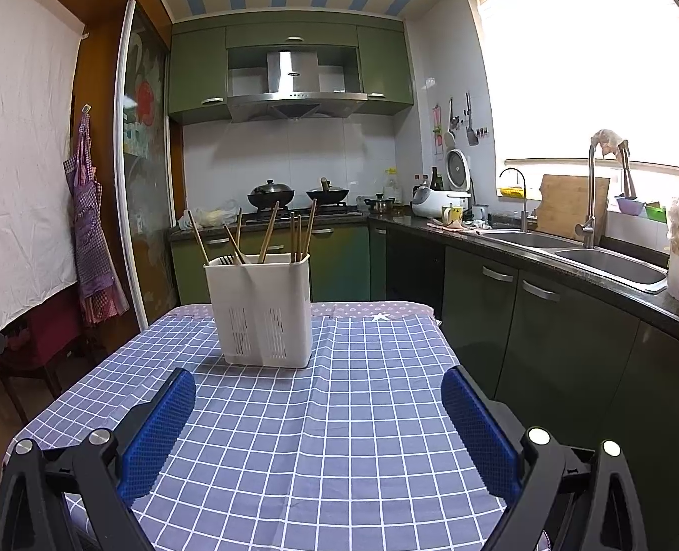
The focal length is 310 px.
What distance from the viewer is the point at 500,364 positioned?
2.797 ft

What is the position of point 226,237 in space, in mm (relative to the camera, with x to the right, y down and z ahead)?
(-686, -235, 1785)

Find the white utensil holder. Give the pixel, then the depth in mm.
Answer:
(262,308), 404 mm

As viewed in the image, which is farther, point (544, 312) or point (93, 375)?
point (544, 312)

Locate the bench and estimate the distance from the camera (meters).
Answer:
(317, 458), 0.265 meters

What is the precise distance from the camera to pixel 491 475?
0.065 metres

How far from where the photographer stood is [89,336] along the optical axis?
1221 millimetres

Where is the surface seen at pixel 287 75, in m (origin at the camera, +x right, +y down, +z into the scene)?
(-0.341, -1.428, 1.834)

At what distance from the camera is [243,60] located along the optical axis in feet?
5.980

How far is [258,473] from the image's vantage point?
241mm

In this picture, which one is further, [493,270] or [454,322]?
[454,322]

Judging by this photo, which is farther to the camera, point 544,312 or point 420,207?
point 420,207

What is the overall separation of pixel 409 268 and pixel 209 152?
1743 mm

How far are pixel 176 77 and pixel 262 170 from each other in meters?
1.000

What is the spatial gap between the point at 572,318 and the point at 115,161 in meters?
1.694

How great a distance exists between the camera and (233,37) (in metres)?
1.574

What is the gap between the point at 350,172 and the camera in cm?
241.2

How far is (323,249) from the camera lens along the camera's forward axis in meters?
1.947

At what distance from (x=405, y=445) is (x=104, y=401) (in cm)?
40.8
